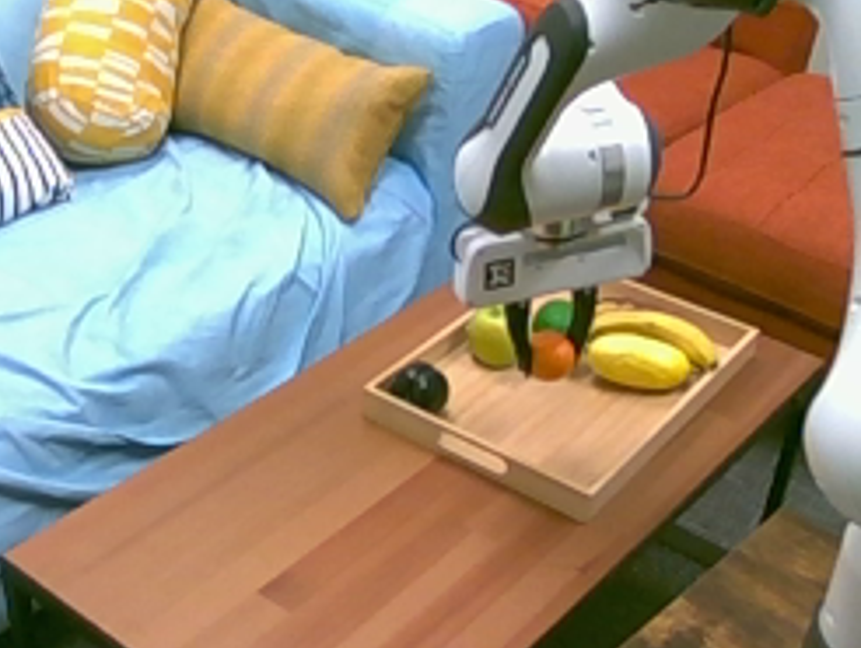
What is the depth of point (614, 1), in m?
1.01
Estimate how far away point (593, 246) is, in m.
1.36
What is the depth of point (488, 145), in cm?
116.7
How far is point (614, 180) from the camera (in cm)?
118.8
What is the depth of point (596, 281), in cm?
138.4
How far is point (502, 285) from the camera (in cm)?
136.0
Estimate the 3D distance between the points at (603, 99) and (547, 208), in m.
0.12
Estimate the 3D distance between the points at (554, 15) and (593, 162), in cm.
16.7
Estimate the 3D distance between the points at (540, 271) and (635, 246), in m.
0.10
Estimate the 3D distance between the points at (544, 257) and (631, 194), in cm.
16.6
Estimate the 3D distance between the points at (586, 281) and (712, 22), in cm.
41.4
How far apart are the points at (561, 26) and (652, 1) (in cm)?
7.6
